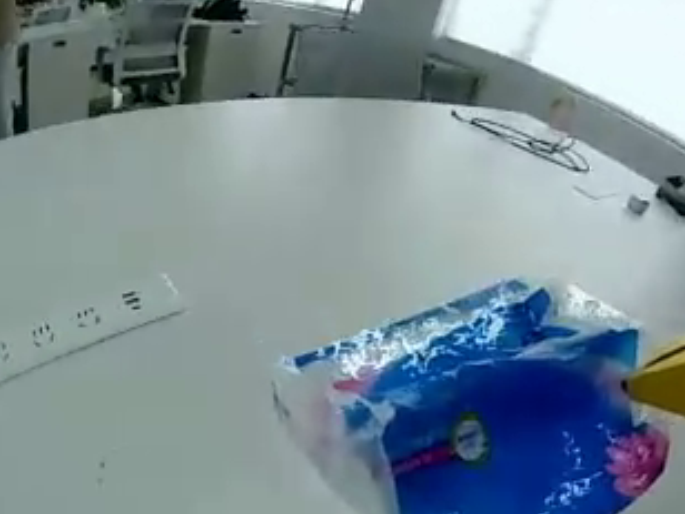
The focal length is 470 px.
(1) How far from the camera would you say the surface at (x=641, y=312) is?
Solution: The surface at (x=641, y=312) sits about 52.2 centimetres away.
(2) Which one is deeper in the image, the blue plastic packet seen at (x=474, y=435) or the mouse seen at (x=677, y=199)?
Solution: The mouse, by depth.
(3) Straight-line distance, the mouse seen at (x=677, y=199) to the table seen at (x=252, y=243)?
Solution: Looks like 124.6 centimetres.
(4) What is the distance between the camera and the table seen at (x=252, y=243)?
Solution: 47.4 centimetres from the camera.
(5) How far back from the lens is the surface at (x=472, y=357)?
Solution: It's roughly 15.5 centimetres from the lens.
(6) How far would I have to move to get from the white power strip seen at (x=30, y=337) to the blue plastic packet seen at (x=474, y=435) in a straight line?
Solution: Looks like 34.3 centimetres.
